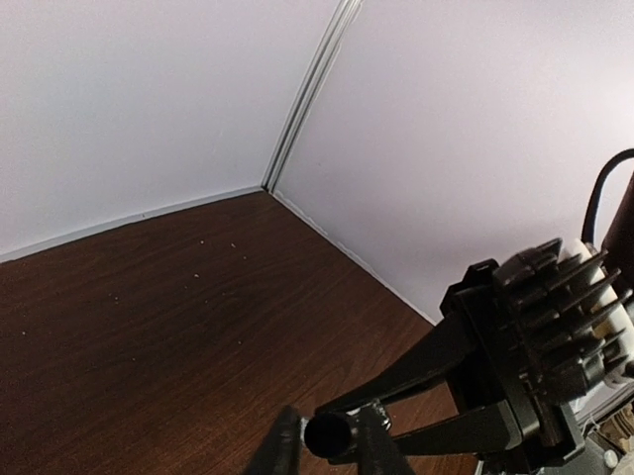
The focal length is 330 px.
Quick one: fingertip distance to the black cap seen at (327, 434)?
5mm.
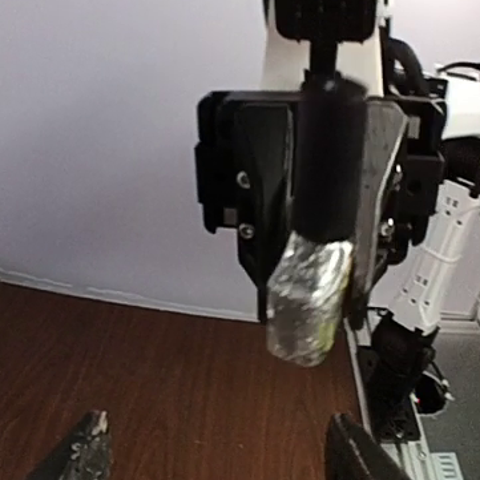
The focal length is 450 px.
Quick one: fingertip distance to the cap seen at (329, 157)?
66mm.
